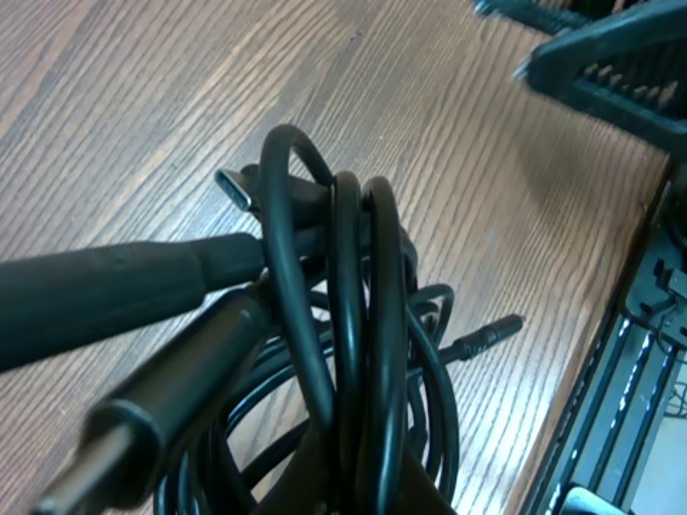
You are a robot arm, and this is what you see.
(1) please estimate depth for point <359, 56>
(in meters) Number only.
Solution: 0.393
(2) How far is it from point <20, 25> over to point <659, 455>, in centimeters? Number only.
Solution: 150.2
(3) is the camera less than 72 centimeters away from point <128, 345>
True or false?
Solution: True
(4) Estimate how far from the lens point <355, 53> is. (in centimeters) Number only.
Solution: 39.3
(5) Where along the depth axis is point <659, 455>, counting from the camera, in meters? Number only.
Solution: 1.161
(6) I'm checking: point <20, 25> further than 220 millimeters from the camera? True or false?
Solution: True
